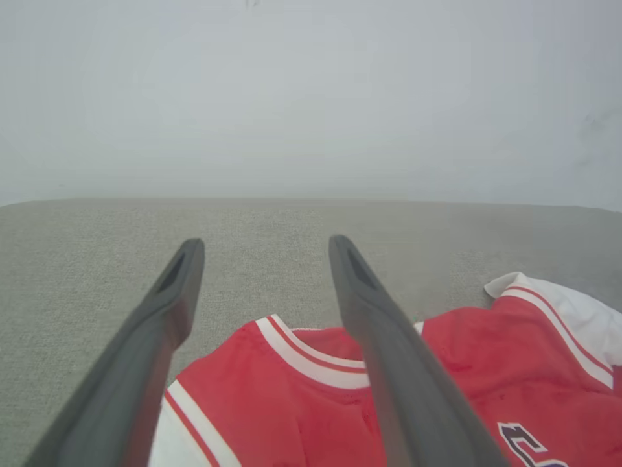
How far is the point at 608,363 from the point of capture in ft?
0.816

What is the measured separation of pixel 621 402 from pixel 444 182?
54.9cm

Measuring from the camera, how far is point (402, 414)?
2.35 inches

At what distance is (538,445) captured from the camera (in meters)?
0.200

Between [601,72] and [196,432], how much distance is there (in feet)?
2.935

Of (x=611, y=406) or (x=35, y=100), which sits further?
(x=35, y=100)

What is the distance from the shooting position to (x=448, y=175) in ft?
2.315

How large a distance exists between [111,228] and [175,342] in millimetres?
358

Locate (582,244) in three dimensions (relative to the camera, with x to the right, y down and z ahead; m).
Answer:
(0.367, 0.015, 0.452)

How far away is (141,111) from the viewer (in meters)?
0.521

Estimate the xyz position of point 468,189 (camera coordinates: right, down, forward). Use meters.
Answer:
(0.350, -0.099, 0.737)

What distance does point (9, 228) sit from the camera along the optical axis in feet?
1.152

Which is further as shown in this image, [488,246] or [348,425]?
[488,246]

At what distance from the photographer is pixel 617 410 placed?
214 mm

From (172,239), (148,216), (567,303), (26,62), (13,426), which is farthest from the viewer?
(26,62)

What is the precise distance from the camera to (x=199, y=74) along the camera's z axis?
20.02 inches

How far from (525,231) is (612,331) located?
0.750ft

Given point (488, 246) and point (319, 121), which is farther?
point (319, 121)

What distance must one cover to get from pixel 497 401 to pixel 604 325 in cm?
11.9

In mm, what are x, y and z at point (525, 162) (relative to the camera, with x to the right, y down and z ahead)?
(467, -156, 721)

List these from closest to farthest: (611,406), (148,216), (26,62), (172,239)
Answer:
1. (611,406)
2. (172,239)
3. (148,216)
4. (26,62)

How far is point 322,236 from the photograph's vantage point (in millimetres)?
393

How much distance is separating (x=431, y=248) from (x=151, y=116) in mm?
498
